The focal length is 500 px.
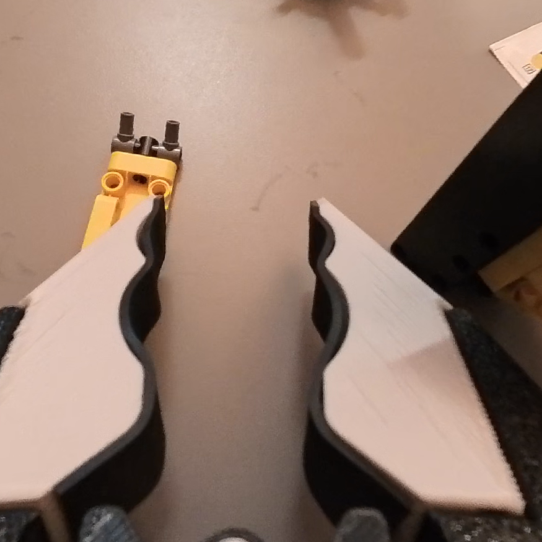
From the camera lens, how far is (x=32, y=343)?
83 mm

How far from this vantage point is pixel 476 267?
0.147m

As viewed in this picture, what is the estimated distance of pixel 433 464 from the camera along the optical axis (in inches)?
2.72

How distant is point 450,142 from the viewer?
0.199 metres
